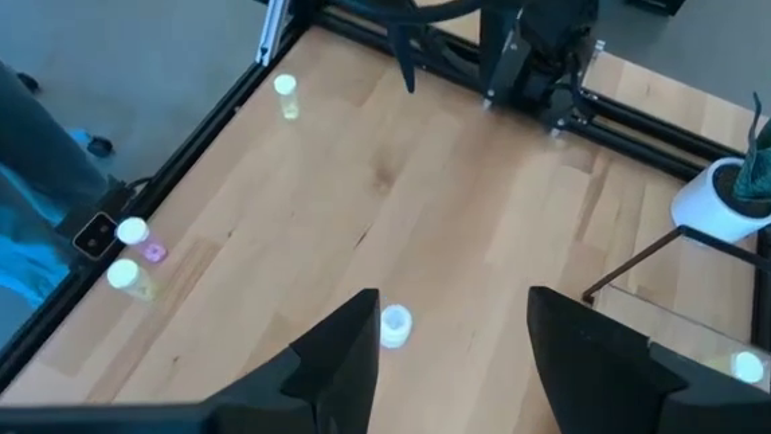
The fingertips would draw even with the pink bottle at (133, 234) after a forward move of 0.308 m.
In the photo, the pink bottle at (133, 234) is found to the left of the gripper.
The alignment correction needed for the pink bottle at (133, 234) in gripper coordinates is 0.297 m to the left and 0.096 m down.
